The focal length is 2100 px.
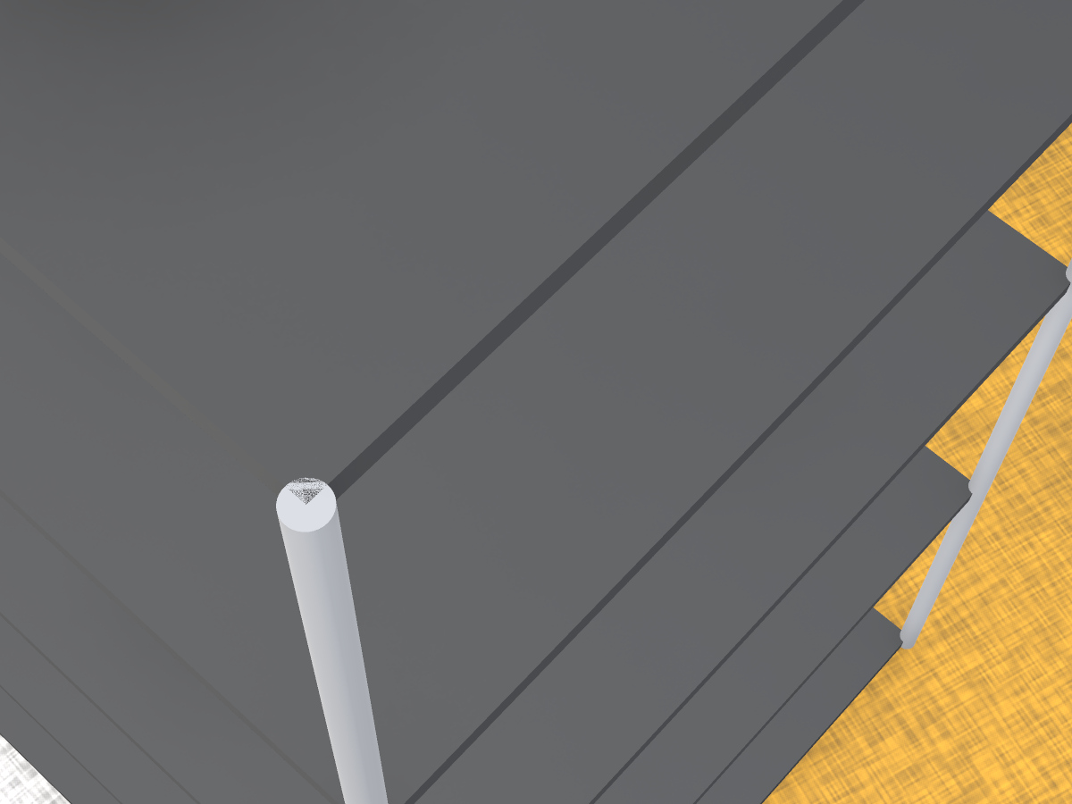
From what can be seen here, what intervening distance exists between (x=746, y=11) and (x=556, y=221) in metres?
0.048

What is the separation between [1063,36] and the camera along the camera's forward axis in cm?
52.3

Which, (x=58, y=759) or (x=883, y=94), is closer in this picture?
(x=883, y=94)

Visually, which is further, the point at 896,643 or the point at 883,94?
the point at 896,643

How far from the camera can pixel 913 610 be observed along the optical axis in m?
0.935

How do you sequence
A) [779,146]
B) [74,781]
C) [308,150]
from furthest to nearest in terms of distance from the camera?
[74,781] > [779,146] > [308,150]

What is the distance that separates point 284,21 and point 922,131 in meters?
0.229

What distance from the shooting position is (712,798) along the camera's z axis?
92.9cm

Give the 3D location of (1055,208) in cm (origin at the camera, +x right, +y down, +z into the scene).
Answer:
(26.8, -10.0, 108.4)

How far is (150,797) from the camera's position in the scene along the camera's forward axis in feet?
2.497

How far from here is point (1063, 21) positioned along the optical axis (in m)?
0.525

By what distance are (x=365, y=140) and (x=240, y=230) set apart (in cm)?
2.4

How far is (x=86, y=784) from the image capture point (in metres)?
0.929

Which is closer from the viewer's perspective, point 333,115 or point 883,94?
point 333,115

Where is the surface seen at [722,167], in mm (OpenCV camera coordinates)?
(45, -56, 503)

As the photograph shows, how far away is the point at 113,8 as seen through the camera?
0.322 metres

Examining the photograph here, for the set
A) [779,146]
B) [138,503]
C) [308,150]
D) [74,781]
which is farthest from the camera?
[74,781]

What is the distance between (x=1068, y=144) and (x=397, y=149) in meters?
0.852

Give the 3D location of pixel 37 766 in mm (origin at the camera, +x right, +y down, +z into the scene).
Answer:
(-221, 162, 932)

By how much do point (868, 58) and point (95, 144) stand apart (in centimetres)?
25.9

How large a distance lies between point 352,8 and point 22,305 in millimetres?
188

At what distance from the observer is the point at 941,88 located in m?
0.515

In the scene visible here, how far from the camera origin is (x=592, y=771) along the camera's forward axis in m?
0.601
